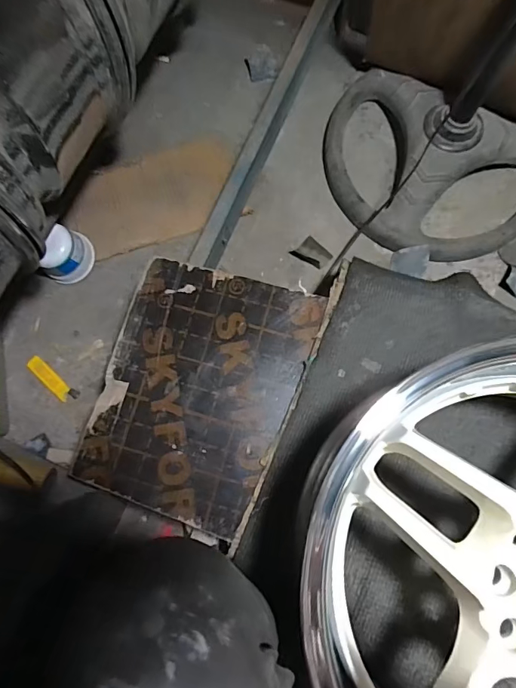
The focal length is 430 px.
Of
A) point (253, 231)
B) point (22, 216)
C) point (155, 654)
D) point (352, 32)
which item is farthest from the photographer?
point (352, 32)

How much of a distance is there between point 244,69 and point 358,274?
22.20 inches

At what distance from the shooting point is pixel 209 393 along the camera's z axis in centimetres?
54.7

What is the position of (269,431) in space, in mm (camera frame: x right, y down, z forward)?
(14, 108, 534)

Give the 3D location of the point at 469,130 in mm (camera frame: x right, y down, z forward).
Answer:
(351, -353, 719)

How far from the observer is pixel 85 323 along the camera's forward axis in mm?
764

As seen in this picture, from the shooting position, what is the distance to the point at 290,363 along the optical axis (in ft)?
1.818

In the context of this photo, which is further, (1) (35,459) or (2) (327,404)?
(1) (35,459)

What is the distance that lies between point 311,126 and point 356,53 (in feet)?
0.609

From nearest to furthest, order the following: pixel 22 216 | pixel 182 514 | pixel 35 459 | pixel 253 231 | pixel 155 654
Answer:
pixel 155 654 → pixel 22 216 → pixel 182 514 → pixel 35 459 → pixel 253 231

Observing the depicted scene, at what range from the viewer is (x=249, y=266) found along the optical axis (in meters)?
0.773

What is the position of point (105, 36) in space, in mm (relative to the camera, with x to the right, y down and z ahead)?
(-161, -326, 460)

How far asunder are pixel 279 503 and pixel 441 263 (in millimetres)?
525

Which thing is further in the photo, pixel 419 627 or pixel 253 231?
pixel 253 231

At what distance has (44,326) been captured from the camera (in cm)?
76.4

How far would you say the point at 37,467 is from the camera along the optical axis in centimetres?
64.1

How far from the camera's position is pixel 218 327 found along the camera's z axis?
1.861 ft

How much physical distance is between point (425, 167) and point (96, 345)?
633 millimetres

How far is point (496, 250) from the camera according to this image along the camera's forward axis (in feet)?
2.489

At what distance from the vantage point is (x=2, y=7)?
37.2 cm

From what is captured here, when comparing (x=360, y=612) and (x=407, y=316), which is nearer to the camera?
(x=360, y=612)

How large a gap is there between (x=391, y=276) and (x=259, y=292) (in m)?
0.184

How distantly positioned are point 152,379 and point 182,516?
170 millimetres
